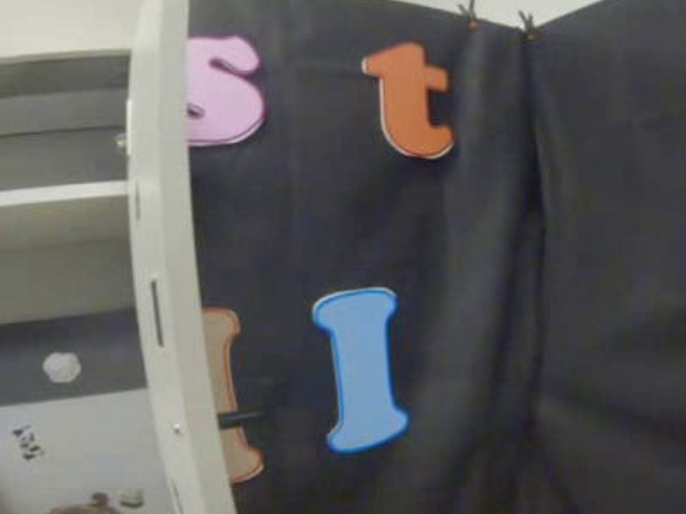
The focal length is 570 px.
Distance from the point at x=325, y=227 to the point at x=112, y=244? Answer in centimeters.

The distance is about 34.5 cm.

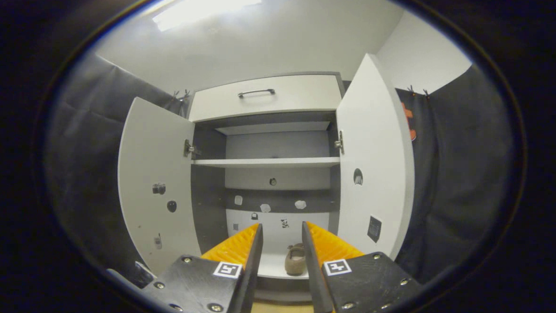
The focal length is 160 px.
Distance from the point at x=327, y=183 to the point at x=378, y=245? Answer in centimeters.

The distance is about 52.9 cm.

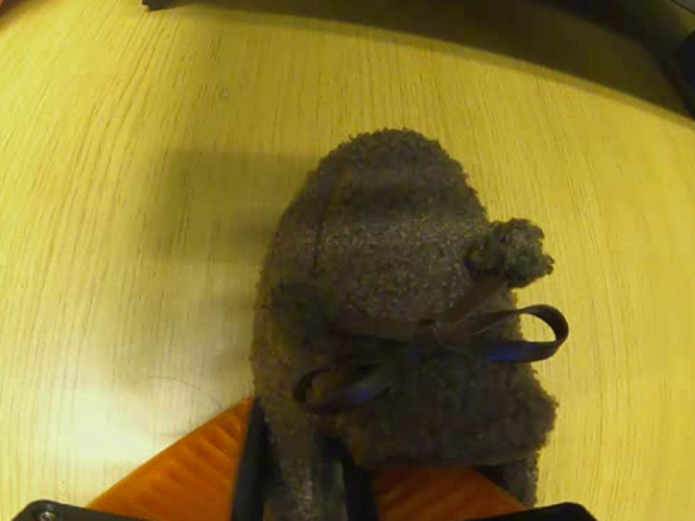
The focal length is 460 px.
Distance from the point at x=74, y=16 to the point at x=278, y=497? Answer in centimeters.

The distance is about 31.6 cm.

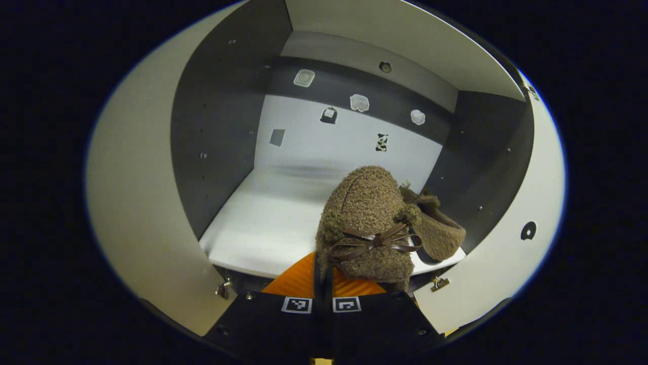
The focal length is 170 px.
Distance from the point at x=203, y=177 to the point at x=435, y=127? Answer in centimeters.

The distance is about 49.9 cm.

